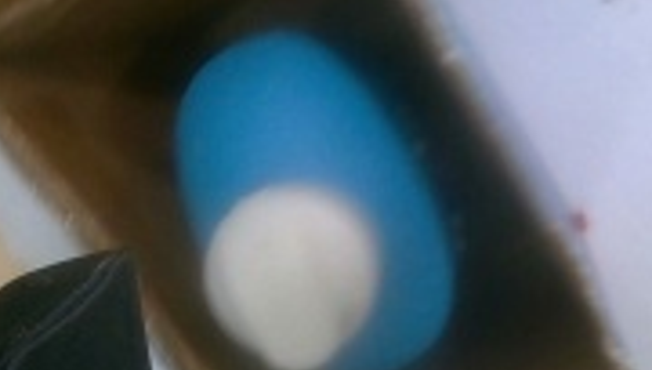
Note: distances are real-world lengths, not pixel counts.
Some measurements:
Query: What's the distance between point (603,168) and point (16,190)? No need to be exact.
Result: Point (16,190) lies at a distance from point (603,168) of about 26 centimetres.
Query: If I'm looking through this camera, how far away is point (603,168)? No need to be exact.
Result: The estimated depth of point (603,168) from the camera is 32 centimetres.
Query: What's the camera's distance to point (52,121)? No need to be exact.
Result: The depth of point (52,121) is 21 centimetres.
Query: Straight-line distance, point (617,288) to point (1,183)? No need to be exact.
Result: The actual distance between point (617,288) and point (1,183) is close to 28 centimetres.
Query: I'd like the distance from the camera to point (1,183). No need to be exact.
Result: Point (1,183) lies at roughly 38 centimetres from the camera.
